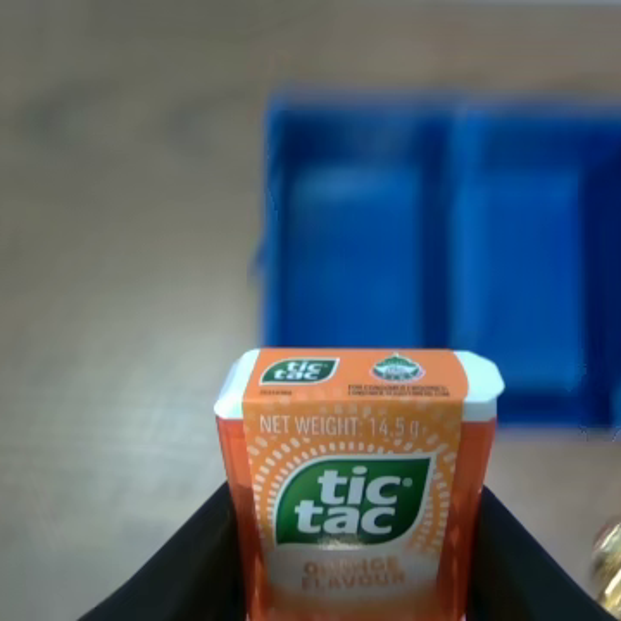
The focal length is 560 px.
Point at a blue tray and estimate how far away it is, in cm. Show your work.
Pixel: (608, 247)
Endpoints: (558, 425), (569, 108)
Size in the image = √((569 − 558)² + (425 − 108)²) = 317 px
Physical size ≈ 17.1 cm
Depth = focal length × physical size / size in the image = 560 × 17.1 / 317 = 30.2 cm
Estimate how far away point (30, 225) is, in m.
0.343
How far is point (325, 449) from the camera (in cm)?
6.9
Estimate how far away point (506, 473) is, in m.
0.338
